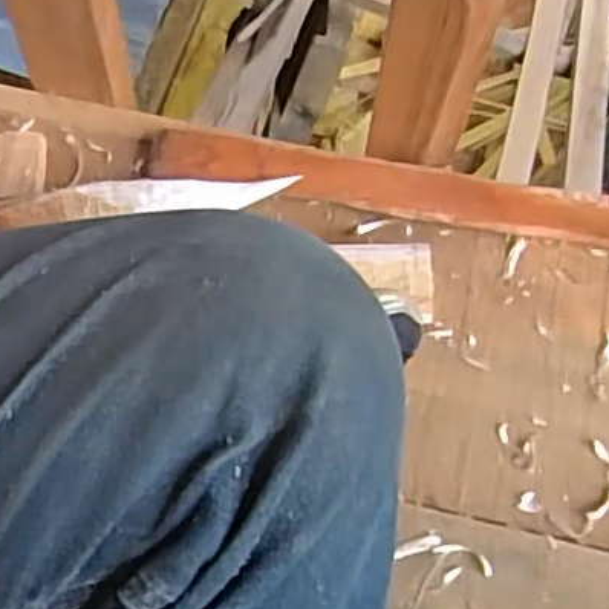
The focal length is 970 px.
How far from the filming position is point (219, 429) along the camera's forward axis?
0.277m

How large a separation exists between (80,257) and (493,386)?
0.279 meters

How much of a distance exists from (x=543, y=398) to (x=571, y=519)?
0.204 feet

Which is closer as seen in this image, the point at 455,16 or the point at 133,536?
the point at 133,536

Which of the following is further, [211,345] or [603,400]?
[603,400]

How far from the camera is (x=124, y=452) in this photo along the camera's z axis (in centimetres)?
27.5

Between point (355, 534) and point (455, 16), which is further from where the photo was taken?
point (455, 16)

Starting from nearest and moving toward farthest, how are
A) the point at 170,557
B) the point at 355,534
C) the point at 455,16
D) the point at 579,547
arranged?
the point at 170,557, the point at 355,534, the point at 455,16, the point at 579,547

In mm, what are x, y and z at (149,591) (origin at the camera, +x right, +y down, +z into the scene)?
(-43, 79, 268)

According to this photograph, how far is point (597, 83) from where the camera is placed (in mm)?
1800

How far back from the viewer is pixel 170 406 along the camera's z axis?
0.899 ft

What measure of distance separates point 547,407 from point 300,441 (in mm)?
271

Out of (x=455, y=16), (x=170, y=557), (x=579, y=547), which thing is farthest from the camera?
(x=579, y=547)

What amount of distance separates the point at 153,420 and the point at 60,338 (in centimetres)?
3.9

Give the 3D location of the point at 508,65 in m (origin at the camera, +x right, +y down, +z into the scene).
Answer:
(0.390, -0.459, 1.860)

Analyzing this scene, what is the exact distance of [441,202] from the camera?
53.9 centimetres

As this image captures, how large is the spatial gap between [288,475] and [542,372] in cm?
28.0

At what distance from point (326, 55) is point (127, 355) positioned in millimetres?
1727

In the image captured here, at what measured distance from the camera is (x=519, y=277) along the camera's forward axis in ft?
1.771

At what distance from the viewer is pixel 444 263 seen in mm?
538

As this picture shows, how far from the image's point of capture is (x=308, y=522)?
0.935 feet

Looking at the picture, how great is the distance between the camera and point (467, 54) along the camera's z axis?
469 millimetres

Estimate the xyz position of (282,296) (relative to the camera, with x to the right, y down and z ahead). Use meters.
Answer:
(-0.007, -0.003, 0.285)
